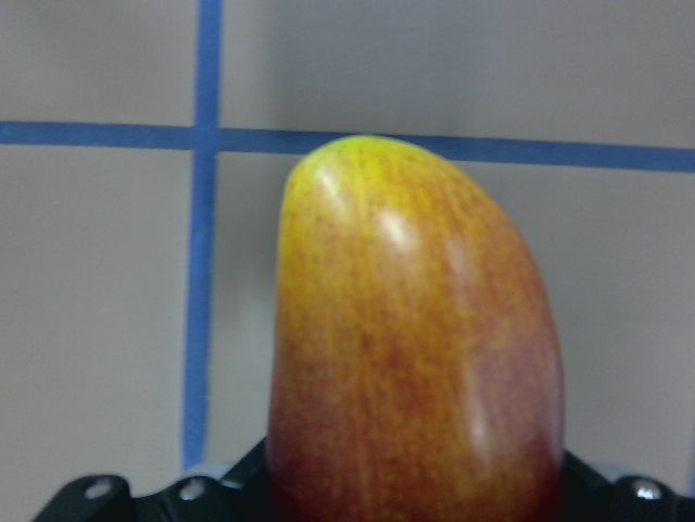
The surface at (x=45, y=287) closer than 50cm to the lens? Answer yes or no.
Yes.
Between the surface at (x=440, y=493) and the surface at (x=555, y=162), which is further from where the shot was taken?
The surface at (x=555, y=162), by depth.
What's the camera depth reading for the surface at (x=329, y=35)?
19.8cm, roughly.
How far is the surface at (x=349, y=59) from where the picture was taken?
Roughly 19.9cm.
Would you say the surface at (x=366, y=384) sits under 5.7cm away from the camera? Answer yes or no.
No.
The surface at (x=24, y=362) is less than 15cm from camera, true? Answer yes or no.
No.
